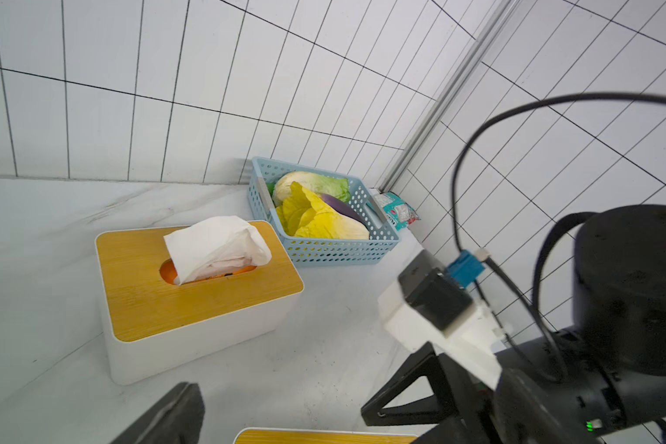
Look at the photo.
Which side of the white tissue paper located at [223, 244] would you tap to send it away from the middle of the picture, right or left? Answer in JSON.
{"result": "right"}

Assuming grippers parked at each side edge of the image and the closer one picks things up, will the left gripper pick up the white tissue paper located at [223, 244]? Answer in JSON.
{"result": "yes"}

